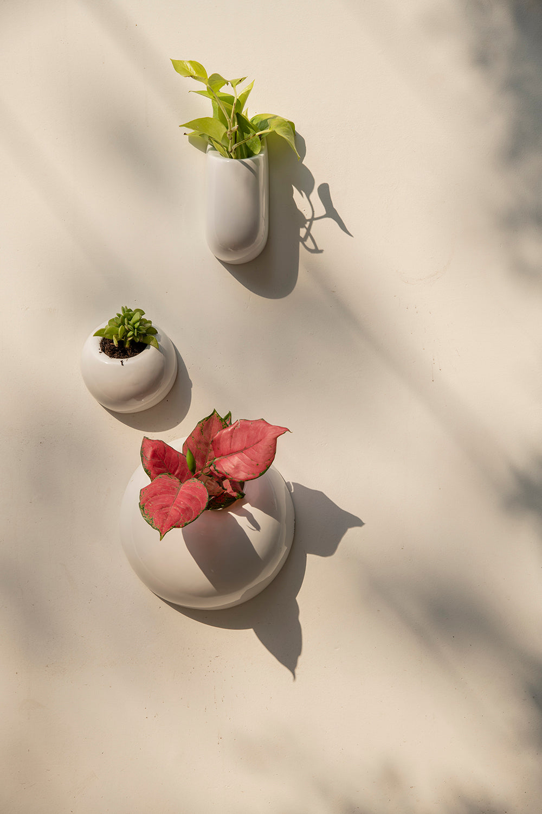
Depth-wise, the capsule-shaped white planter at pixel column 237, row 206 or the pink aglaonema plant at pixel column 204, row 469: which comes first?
the pink aglaonema plant
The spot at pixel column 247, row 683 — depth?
1.20 m
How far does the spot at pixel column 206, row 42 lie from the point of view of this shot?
1.23 m
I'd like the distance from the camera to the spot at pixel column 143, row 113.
1.25 m
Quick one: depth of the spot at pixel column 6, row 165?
1.26 m
